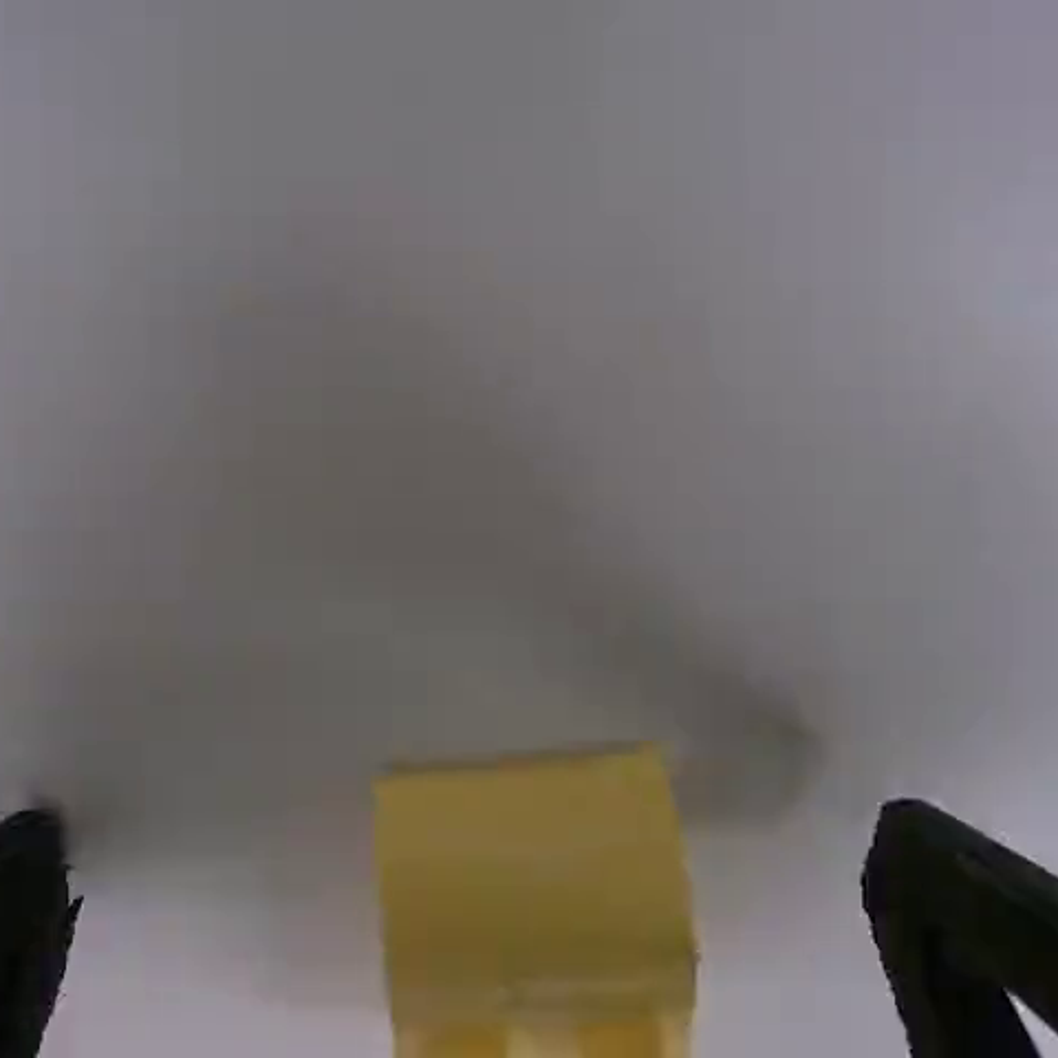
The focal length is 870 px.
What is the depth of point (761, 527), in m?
0.083
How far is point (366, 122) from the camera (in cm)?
6.3
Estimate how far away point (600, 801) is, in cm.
9.5
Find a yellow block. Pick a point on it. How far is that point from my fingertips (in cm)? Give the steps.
Where the fingertips would meet: pixel (471, 856), depth ≈ 9.5 cm
Yellow block: pixel (534, 880), depth ≈ 9.1 cm
Ahead = object depth - fingertip depth = 9.1 - 9.5 = -0.4 cm
Right of the fingertips ≈ 0.7 cm
Down from the fingertips ≈ 0.1 cm
Distance = sqrt(ahead^2 + right^2 + down^2) = sqrt((-0.4)^2 + 0.7^2 + 0.1^2) = 0.8 cm
